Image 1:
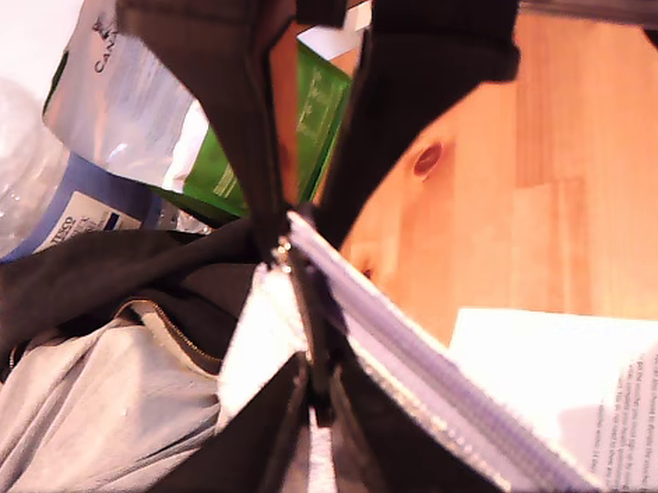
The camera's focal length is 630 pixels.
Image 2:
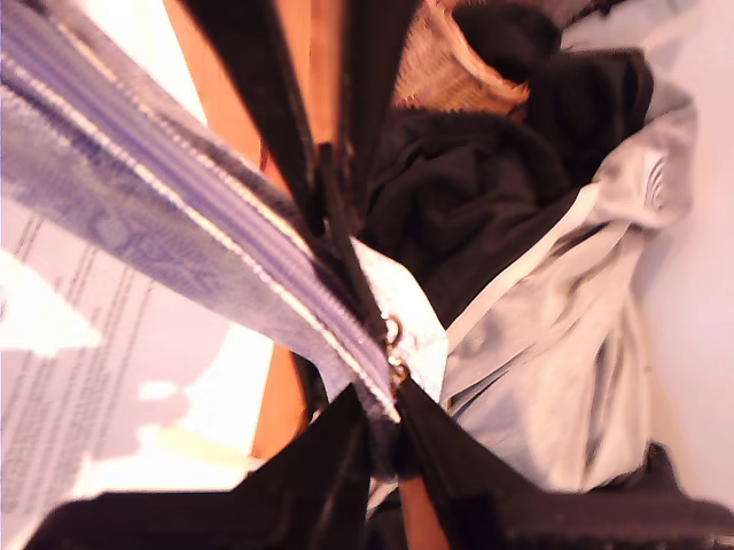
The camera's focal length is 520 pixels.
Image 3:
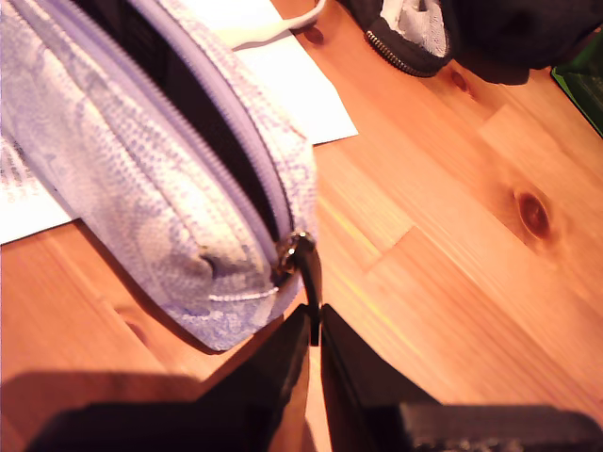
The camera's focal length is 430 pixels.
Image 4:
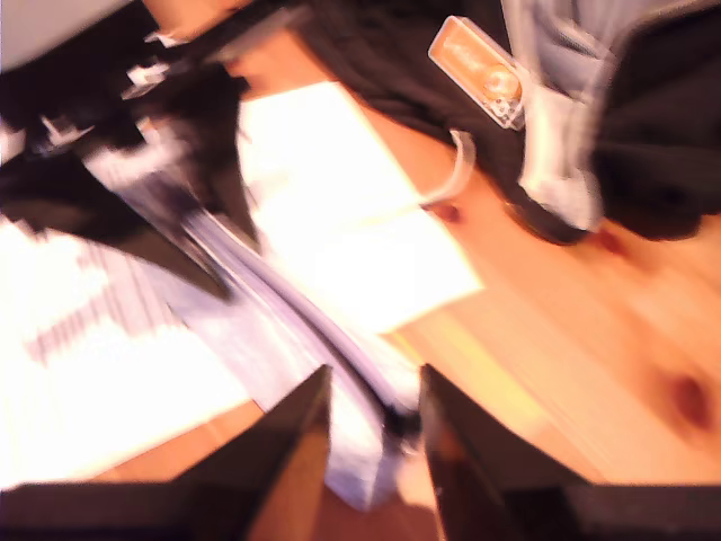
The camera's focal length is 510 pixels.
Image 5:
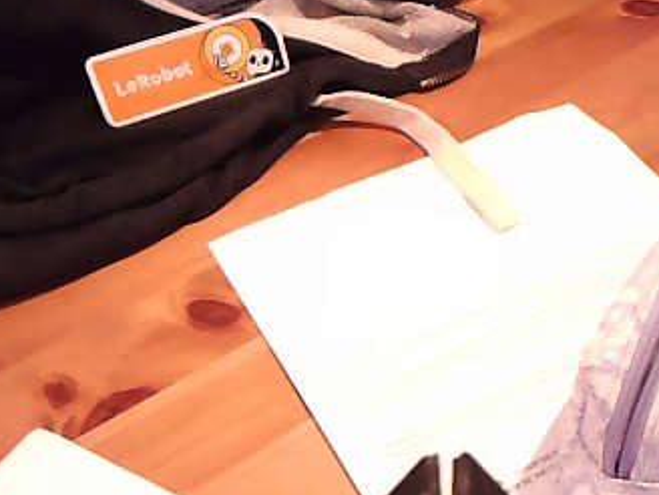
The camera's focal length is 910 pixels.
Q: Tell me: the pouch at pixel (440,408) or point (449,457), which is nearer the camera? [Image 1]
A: Point (449,457).
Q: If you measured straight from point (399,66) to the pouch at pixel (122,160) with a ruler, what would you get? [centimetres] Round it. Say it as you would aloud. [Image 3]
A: Twenty-three centimetres.
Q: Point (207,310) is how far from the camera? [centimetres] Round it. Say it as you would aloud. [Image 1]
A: Forty-eight centimetres.
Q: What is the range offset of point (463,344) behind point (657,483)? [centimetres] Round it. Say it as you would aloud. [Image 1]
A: Ten centimetres.
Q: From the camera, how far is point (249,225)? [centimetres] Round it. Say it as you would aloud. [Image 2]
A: Ten centimetres.
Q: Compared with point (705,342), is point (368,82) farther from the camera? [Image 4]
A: Yes.
